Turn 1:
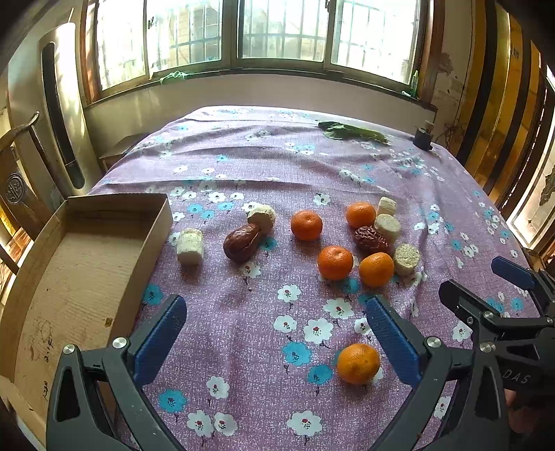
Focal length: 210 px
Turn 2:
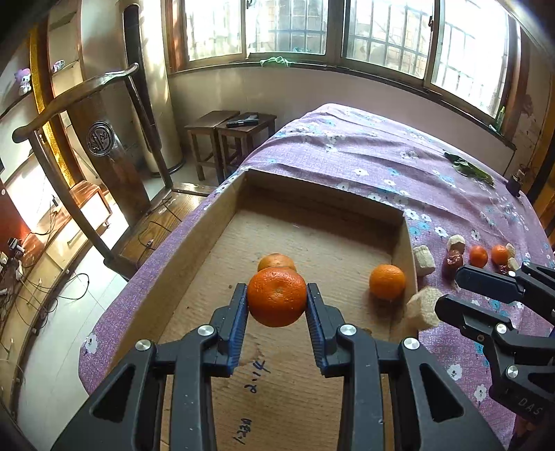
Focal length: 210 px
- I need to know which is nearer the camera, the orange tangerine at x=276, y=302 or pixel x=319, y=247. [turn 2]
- the orange tangerine at x=276, y=302
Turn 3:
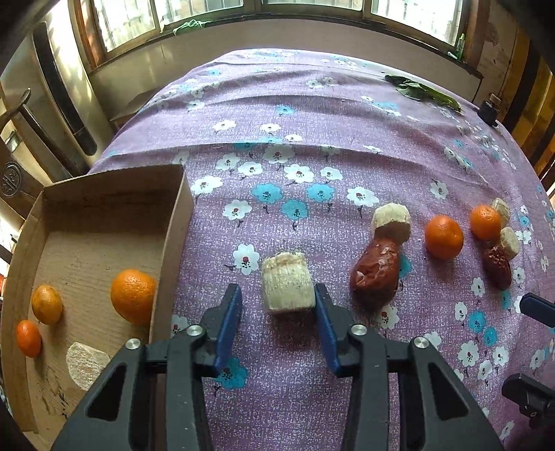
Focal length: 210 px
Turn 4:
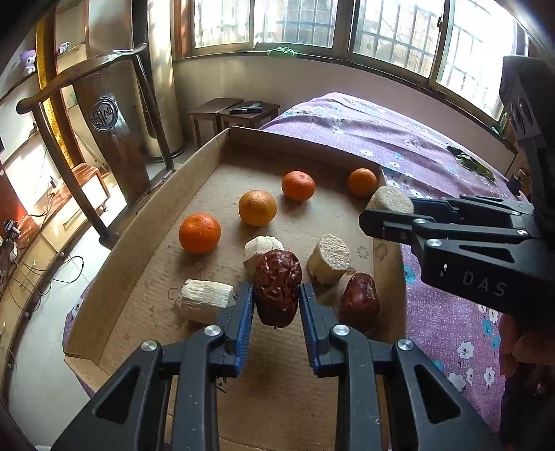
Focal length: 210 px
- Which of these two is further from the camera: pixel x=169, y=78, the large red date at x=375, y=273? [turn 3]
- pixel x=169, y=78
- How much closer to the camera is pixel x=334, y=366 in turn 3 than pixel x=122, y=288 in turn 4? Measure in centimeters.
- 6.6 centimetres
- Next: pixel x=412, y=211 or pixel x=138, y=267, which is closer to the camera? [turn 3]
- pixel x=138, y=267
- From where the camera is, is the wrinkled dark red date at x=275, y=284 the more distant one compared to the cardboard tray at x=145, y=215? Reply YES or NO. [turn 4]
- NO
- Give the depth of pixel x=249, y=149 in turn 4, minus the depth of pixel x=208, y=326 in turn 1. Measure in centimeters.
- 10.7 centimetres
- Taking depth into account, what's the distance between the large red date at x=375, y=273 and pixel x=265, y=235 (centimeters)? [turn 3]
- approx. 7.8 centimetres
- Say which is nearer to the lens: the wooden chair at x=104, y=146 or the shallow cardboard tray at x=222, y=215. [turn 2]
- the shallow cardboard tray
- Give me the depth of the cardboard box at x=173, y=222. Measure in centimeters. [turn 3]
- approx. 11.5 centimetres
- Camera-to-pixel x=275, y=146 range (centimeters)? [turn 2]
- approx. 38.3 centimetres
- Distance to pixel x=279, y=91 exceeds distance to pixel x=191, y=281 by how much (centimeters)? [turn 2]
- approx. 101.0 centimetres
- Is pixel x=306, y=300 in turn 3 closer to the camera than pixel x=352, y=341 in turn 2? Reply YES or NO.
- NO
